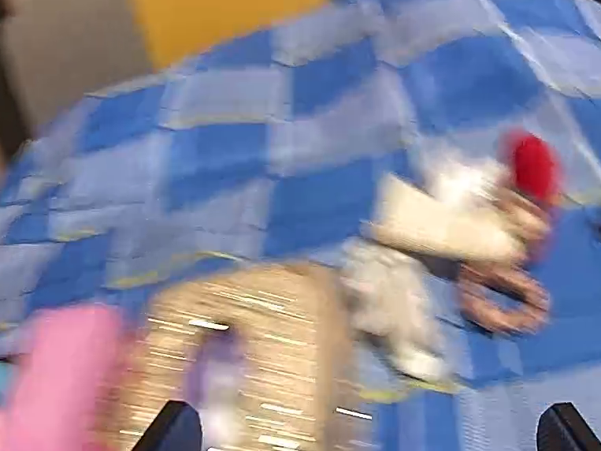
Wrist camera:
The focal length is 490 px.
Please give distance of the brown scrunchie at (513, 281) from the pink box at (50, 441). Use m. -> ~0.321 m
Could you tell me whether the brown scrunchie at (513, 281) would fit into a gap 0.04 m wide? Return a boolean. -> false
